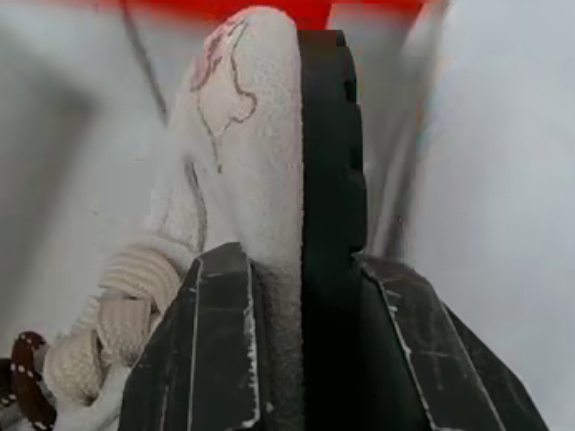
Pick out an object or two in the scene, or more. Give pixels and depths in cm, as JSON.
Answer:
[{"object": "shoe", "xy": [247, 158], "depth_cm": 9.9}]

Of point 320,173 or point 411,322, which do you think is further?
point 320,173

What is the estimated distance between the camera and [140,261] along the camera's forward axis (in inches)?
4.61

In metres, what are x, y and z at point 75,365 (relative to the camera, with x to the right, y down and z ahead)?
(-0.039, 0.028, 0.118)

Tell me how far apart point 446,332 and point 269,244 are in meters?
0.028

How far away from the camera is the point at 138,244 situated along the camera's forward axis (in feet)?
0.396

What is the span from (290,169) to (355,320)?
24mm

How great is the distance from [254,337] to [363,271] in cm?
2.4

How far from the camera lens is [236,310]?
0.075m

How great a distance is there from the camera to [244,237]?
0.094 metres

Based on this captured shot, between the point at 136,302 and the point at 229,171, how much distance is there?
30mm

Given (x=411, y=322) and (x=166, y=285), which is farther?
(x=166, y=285)

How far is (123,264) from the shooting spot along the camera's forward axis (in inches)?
4.67

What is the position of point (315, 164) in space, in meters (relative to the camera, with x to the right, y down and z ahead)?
(0.004, -0.007, 0.098)

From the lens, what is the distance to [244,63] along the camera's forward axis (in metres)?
0.108

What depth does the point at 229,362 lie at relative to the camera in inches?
2.61

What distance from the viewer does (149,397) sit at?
0.215ft
